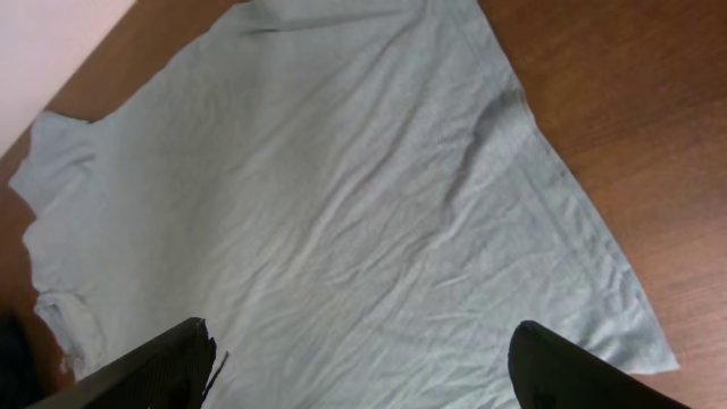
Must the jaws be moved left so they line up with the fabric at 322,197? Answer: Yes
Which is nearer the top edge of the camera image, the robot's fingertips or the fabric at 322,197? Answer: The fabric at 322,197
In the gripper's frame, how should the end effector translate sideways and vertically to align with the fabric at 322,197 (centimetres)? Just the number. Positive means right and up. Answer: -4, -7
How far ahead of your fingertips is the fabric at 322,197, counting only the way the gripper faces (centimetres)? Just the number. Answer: 26
